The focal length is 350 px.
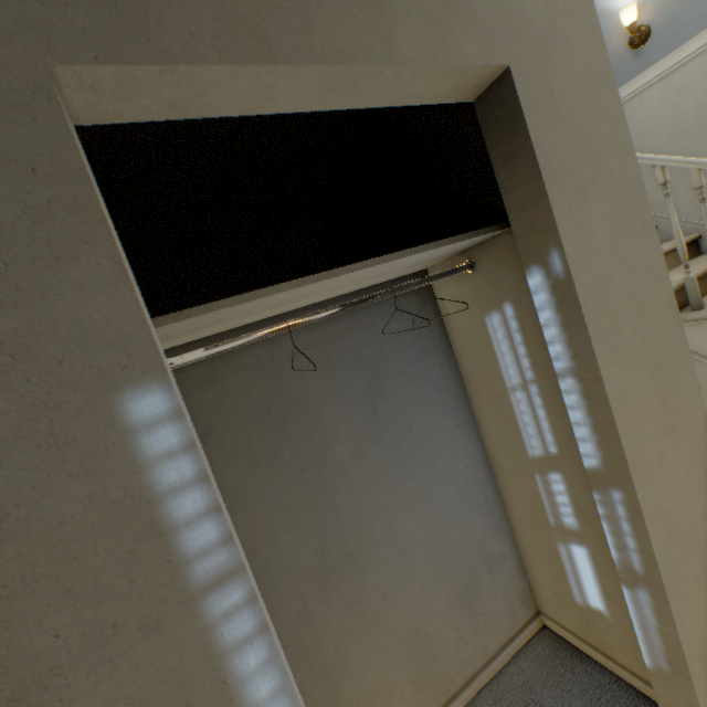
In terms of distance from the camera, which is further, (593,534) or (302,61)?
(593,534)

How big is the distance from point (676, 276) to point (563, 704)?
2427 millimetres

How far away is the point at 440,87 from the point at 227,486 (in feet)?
4.16

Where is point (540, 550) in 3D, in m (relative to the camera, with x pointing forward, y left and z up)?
(1.54, -0.82, -0.86)

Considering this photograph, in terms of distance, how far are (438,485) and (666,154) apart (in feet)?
10.8

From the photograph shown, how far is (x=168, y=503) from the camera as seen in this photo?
1.58 feet

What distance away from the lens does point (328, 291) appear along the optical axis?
1.11 metres

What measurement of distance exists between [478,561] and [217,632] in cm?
141

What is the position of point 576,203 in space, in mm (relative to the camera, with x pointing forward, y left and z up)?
(897, -565, 380)

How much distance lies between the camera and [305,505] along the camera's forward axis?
4.15ft

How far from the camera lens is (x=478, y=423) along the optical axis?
63.3 inches

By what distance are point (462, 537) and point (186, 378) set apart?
1305 mm

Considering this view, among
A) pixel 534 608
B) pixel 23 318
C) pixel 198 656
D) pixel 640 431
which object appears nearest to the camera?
pixel 23 318

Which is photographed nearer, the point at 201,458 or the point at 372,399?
the point at 201,458

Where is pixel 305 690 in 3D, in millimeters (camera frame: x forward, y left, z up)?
(1220, 166, -1164)

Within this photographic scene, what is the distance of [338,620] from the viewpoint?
50.6 inches

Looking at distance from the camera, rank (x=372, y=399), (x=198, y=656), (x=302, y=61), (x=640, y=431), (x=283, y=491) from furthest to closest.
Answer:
(x=372, y=399) > (x=283, y=491) > (x=640, y=431) > (x=302, y=61) > (x=198, y=656)

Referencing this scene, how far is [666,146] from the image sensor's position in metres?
2.79

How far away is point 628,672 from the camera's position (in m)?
1.35

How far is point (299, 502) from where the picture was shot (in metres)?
1.26

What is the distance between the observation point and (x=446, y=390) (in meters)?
1.56

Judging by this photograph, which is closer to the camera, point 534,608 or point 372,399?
point 372,399

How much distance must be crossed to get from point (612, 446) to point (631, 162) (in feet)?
2.64
